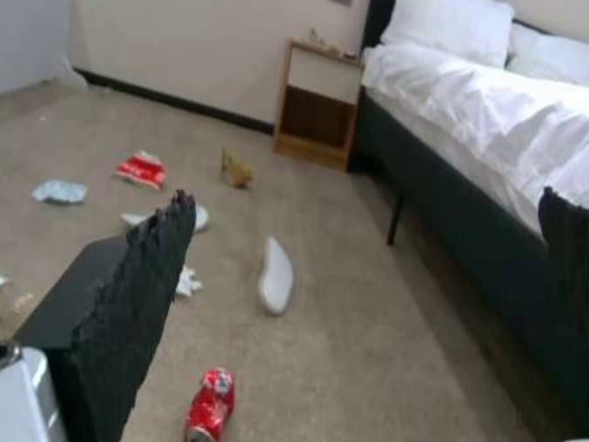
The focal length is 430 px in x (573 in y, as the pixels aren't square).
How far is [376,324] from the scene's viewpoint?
1.12 m

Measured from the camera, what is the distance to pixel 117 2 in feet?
7.63

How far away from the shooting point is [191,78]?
7.990 feet

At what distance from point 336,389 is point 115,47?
206.6 centimetres

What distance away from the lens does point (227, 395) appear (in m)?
0.75

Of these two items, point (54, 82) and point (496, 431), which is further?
point (54, 82)

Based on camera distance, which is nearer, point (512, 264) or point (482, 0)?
point (512, 264)

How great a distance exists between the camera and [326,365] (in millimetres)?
946

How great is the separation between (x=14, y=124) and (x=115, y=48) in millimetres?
852

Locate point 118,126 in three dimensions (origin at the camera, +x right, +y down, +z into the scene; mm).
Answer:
(-766, -312, 1944)

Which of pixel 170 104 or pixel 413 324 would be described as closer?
pixel 413 324

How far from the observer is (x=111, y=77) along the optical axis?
241.7 cm

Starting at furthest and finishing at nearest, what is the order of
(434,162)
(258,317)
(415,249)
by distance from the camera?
(415,249) > (434,162) > (258,317)

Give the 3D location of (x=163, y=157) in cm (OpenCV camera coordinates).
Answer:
(-51.9, -19.1, 176.7)

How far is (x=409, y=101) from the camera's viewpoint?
152.6cm

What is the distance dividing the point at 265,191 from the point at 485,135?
964 mm

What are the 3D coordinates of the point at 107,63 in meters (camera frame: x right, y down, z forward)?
(-1.006, -0.645, 2.398)

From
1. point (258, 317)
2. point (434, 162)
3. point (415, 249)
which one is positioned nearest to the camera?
point (258, 317)

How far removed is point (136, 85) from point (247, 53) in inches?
24.77

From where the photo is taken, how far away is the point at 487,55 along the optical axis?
7.100 ft

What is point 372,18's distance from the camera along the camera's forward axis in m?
2.30

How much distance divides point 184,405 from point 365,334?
483 mm

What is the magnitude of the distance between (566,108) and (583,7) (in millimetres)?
2257
